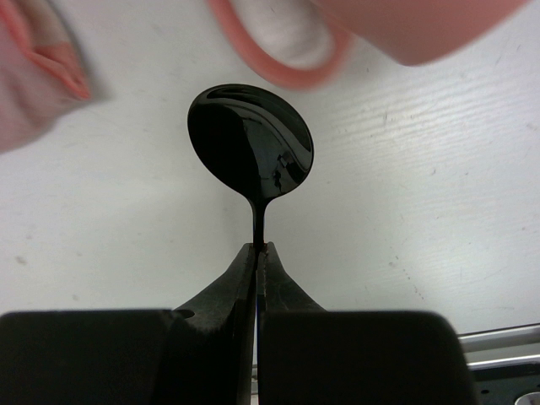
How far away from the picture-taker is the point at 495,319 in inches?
9.56

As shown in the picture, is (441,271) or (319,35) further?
(441,271)

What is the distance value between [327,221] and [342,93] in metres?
0.077

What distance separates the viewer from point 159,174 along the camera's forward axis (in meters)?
0.193

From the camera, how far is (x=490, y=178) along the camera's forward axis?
181 millimetres

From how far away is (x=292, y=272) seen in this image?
0.228 metres

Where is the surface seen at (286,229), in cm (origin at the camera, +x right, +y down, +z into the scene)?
(0.9, 1.5, 20.8)

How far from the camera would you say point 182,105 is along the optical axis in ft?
0.555

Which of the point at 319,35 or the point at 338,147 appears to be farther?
the point at 338,147

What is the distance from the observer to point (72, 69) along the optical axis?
0.153 metres

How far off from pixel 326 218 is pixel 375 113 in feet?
0.223

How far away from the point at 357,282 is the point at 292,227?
0.212ft

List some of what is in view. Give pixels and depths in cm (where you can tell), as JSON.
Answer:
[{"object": "pink mug", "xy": [405, 34]}, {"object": "black spoon", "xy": [251, 142], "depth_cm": 12.5}]

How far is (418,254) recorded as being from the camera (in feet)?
0.699

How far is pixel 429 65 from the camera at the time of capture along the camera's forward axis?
152mm

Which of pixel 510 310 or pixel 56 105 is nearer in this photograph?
pixel 56 105

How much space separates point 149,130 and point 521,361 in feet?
1.083

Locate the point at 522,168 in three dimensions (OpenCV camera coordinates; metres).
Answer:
(0.135, -0.020, 0.177)
